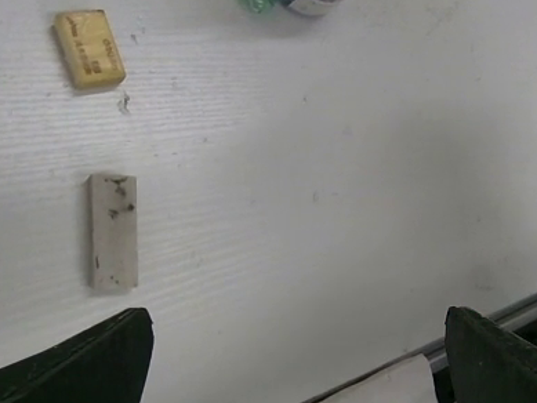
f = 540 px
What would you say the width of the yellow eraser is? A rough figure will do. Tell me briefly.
About 1 in, judging by the image.
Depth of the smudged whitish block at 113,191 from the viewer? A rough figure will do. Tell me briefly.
Roughly 10 in from the viewpoint.
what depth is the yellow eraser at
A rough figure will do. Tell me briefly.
10 in or so.
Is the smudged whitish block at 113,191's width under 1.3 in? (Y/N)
Y
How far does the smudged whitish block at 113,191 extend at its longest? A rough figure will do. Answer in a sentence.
My estimate is 2 in.
